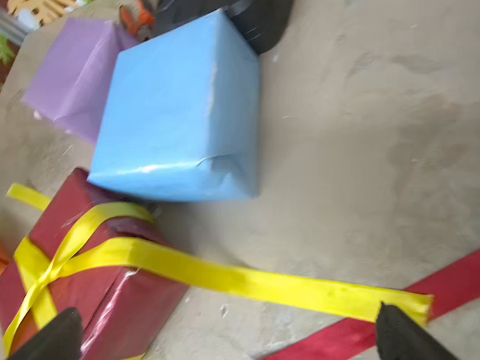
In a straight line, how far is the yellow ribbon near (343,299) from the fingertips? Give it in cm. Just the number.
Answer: 13.7
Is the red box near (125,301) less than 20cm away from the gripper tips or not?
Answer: yes
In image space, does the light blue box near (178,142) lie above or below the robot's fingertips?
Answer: above
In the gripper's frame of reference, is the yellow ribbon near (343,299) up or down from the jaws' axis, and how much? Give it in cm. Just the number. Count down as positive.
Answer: 8.4
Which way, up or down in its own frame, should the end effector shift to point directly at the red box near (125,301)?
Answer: down
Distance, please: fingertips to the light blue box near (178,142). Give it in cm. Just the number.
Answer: 14.3
